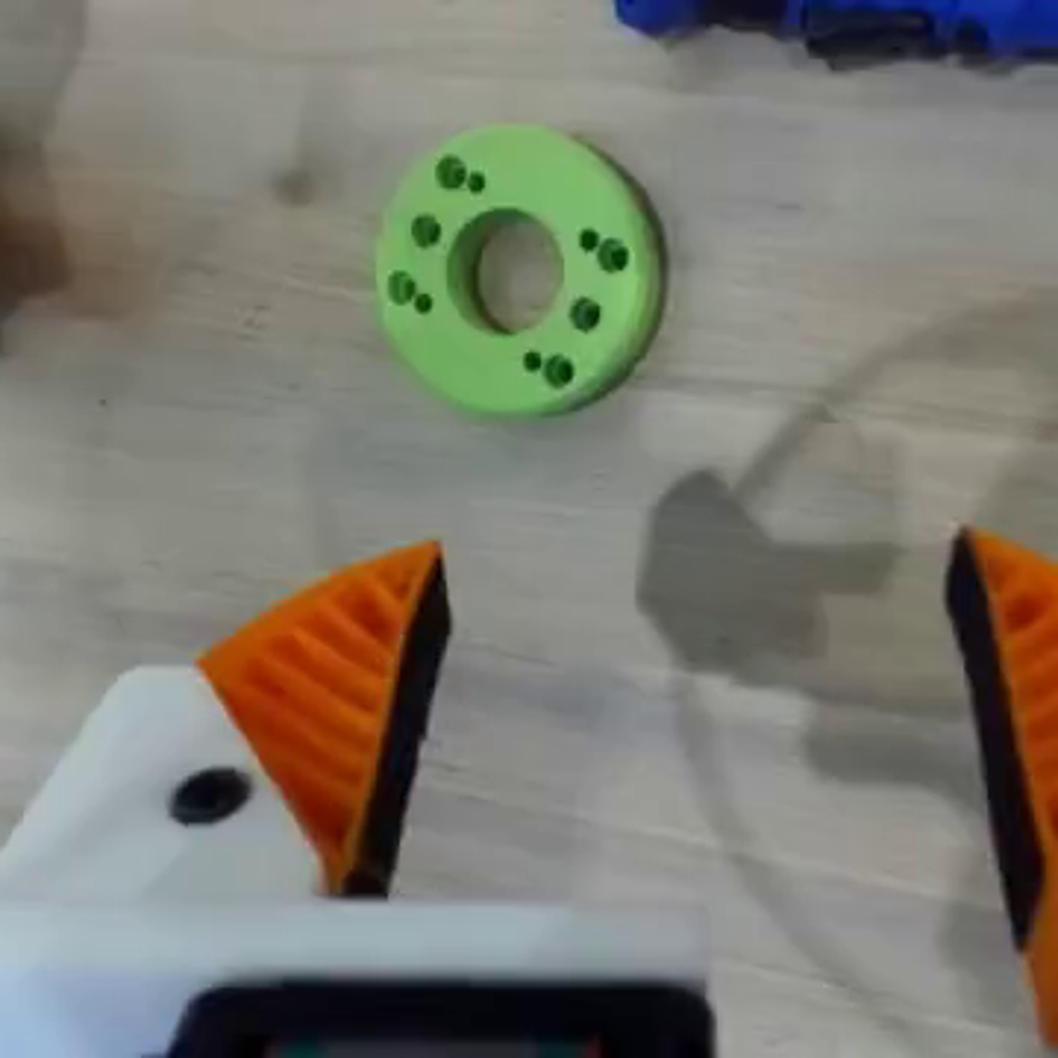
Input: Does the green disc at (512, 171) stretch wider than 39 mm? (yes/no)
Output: Yes.
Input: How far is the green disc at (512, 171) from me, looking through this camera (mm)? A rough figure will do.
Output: About 323 mm from the camera.
